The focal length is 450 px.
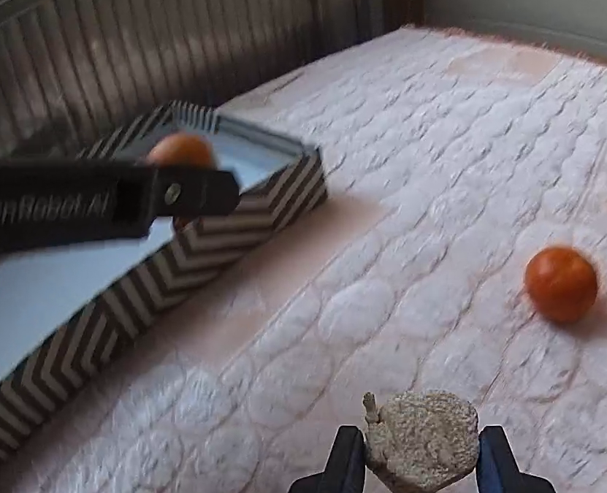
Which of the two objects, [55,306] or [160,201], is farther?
[55,306]

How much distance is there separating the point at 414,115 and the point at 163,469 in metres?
0.321

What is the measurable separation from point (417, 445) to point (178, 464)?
0.108 meters

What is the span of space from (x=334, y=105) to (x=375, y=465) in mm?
361

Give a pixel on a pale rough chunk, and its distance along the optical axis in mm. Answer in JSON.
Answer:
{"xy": [422, 451], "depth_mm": 101}

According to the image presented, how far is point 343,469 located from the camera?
93 millimetres

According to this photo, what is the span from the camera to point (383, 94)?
417 mm

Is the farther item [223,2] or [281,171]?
[223,2]

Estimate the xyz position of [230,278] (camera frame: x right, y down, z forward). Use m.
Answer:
(-0.040, 0.017, 0.244)

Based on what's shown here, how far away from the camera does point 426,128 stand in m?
0.340

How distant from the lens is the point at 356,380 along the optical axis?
6.95 inches

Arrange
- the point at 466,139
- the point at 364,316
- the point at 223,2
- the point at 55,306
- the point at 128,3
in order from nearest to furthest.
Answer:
the point at 364,316, the point at 55,306, the point at 466,139, the point at 128,3, the point at 223,2

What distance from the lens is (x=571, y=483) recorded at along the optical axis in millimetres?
119

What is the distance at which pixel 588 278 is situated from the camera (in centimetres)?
16.4

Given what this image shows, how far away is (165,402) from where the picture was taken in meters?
0.190

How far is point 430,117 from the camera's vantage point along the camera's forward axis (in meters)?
0.357

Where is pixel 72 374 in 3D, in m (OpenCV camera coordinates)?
(-0.121, 0.057, 0.203)

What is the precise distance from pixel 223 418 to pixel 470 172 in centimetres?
21.4
